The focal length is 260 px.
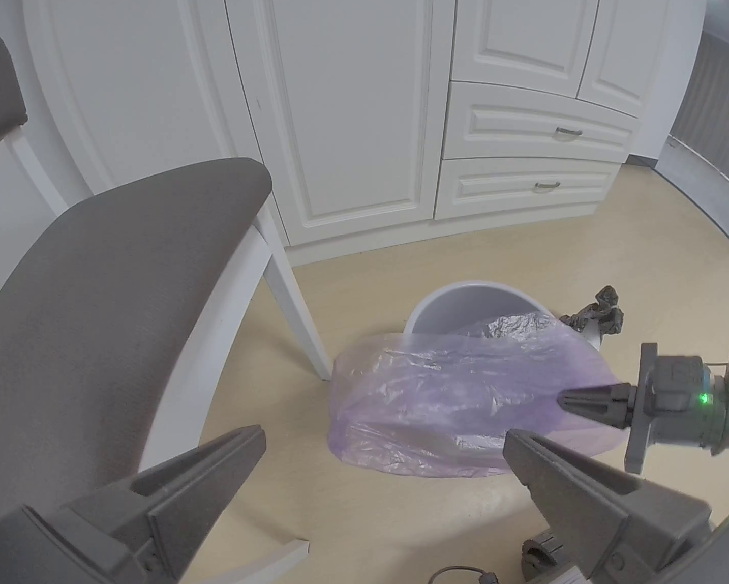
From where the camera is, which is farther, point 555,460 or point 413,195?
point 413,195

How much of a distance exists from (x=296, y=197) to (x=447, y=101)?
0.394 metres

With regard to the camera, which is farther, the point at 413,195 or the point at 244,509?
the point at 413,195

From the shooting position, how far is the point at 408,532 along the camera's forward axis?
1.105 ft

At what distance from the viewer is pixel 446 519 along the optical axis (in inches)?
13.57

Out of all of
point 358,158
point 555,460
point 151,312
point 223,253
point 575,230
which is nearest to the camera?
point 555,460

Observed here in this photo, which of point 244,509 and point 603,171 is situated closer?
point 244,509

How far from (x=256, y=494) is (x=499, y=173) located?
3.080 ft

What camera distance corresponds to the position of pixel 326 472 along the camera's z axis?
1.365 ft

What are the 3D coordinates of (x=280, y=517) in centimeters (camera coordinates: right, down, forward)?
(-15.7, 39.5, 36.5)

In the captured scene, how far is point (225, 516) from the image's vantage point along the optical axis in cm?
36.2

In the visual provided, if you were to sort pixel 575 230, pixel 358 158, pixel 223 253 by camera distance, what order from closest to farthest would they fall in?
1. pixel 223 253
2. pixel 358 158
3. pixel 575 230

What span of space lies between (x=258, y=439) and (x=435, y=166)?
657 mm

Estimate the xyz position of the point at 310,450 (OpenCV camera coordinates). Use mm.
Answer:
(-105, 297, 443)

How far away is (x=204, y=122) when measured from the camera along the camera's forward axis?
15.90 inches

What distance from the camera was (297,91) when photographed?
0.412 metres

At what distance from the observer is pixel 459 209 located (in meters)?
0.714

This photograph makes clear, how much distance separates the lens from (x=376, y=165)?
0.569 meters

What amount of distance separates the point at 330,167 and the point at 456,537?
75.6cm

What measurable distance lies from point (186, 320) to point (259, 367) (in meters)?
0.492

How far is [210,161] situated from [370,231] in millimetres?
524

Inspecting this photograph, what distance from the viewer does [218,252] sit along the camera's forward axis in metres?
0.148

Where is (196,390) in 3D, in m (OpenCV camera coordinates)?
(-0.112, 0.063, 0.151)
